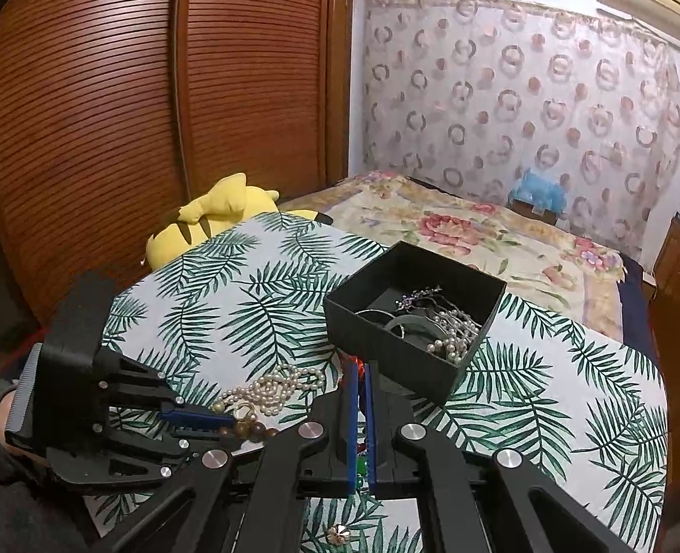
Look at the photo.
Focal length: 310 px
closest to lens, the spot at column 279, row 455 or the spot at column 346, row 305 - The spot at column 279, row 455
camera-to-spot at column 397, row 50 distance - 1753 millimeters
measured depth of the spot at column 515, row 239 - 1075 millimeters
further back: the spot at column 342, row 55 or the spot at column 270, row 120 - The spot at column 342, row 55
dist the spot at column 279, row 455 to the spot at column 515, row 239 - 1252 millimeters
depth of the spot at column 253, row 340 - 300 millimeters
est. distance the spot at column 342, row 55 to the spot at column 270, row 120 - 1309 millimeters
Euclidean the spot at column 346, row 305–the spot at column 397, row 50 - 2260 millimeters
